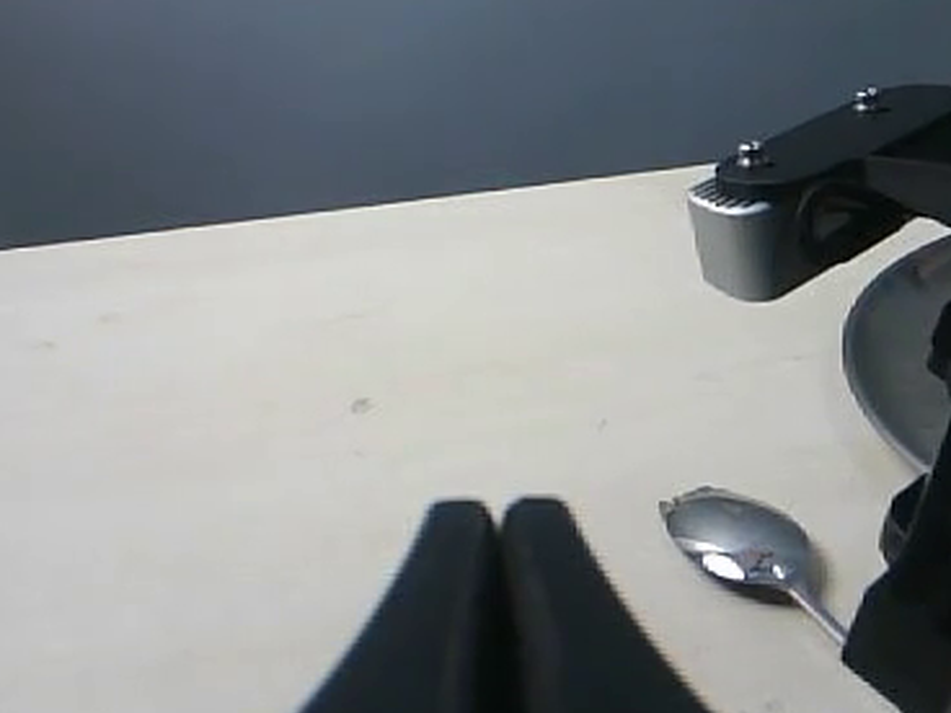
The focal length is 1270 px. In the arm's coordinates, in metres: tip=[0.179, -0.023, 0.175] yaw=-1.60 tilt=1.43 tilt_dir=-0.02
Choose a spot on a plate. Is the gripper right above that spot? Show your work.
Plate: pixel (903, 399)
Where the gripper would land: below the picture
Offset right in the picture: about 0.142 m
Offset up in the picture: about 0.299 m
Picture right, in the arm's axes = (cos(yaw), sin(yaw)) = (cos(-1.60), sin(-1.60)) = (-0.029, -1.000)
Picture up, in the arm's axes = (-sin(yaw), cos(yaw)) = (1.000, -0.029)
Move = offset right * picture right + offset up * picture up = 0.142 * (-0.029, -1.000) + 0.299 * (1.000, -0.029) = (0.295, -0.151) m
Goal = tip + move = (0.179, -0.023) + (0.295, -0.151) = (0.474, -0.174) m
Length of the move = sqrt(0.295^2 + (-0.151)^2) = 0.331 m
Lined up (within 0.02 m)? 0.331 >= 0.02, so no
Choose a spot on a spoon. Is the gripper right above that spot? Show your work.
Spoon: pixel (740, 541)
Where the gripper would land: below the picture
Offset right in the picture: about 0.069 m
Offset up in the picture: about 0.227 m
Picture right, in the arm's axes = (cos(yaw), sin(yaw)) = (cos(-1.60), sin(-1.60)) = (-0.029, -1.000)
Picture up, in the arm's axes = (-sin(yaw), cos(yaw)) = (1.000, -0.029)
Move = offset right * picture right + offset up * picture up = 0.069 * (-0.029, -1.000) + 0.227 * (1.000, -0.029) = (0.225, -0.076) m
Goal = tip + move = (0.179, -0.023) + (0.225, -0.076) = (0.404, -0.099) m
Length of the move = sqrt(0.225^2 + (-0.076)^2) = 0.237 m
Lined up (within 0.02 m)? 0.237 >= 0.02, so no
